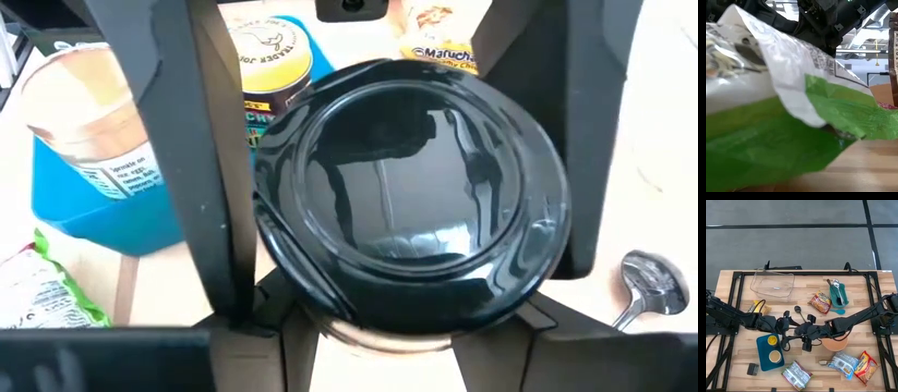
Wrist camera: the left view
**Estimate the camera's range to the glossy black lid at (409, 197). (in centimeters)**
6.2 centimeters

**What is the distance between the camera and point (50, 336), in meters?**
0.034 meters

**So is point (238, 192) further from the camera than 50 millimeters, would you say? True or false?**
true

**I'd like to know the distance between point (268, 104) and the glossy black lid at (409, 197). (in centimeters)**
14.3 centimeters

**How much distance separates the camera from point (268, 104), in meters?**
0.186 meters

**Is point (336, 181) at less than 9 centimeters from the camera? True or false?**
true

